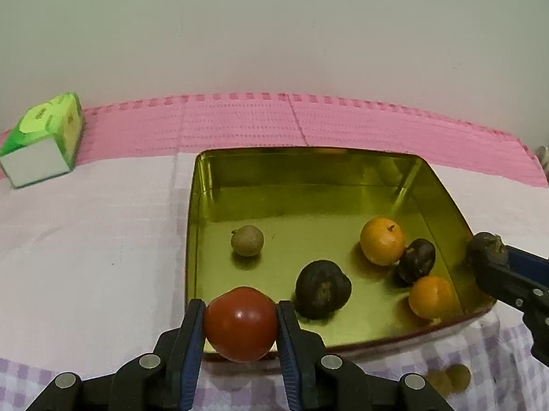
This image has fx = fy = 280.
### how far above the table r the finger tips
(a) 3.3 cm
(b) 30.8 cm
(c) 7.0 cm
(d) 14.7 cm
c

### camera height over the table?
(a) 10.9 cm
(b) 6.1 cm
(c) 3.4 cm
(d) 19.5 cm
d

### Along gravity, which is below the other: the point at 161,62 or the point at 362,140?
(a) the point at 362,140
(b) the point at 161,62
a

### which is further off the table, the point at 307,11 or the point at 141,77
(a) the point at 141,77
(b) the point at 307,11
b

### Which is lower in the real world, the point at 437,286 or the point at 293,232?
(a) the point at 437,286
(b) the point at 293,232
b

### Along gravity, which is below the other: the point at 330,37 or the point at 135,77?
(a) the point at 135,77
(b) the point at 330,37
a

